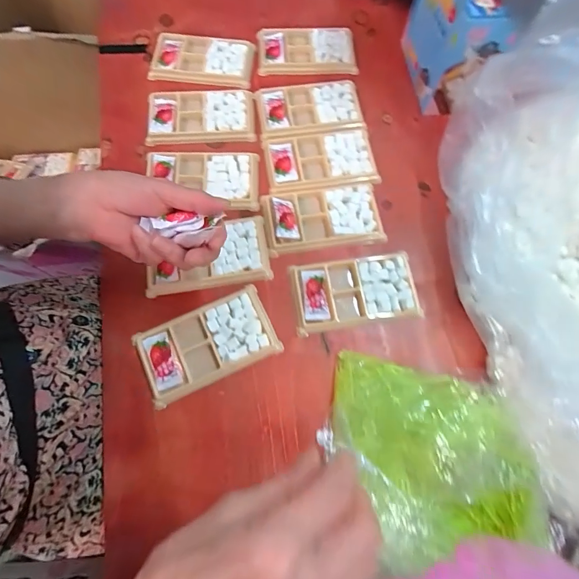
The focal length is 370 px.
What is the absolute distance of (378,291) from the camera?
1.334ft

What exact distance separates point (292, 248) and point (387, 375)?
0.558 feet

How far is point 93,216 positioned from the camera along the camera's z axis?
0.285 meters

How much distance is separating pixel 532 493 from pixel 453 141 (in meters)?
0.368

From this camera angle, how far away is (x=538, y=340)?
36.3cm

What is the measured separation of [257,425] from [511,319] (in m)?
0.276

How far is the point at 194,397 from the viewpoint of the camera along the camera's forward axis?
0.373 meters

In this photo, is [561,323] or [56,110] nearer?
[561,323]

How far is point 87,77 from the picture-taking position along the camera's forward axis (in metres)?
0.670

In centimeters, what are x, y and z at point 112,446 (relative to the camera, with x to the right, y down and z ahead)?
(-17.0, 15.0, 35.2)

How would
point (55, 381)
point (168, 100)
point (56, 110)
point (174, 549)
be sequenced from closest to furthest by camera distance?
point (174, 549) → point (55, 381) → point (168, 100) → point (56, 110)

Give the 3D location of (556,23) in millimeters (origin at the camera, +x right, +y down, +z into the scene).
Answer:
(254, -254, 352)

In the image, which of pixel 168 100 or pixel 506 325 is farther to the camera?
pixel 168 100

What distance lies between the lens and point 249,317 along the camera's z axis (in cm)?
38.9

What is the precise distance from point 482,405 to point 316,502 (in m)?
0.239

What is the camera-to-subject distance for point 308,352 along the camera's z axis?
0.394 m

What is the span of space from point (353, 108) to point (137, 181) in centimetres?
33.0

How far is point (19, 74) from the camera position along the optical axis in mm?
705

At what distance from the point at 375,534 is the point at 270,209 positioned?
33.7cm

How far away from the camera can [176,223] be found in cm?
30.0

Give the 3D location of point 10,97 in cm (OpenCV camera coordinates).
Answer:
(-58.0, -40.0, 75.0)

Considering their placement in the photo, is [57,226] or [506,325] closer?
[57,226]

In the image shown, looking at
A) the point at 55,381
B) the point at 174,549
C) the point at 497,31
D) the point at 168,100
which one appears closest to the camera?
the point at 174,549
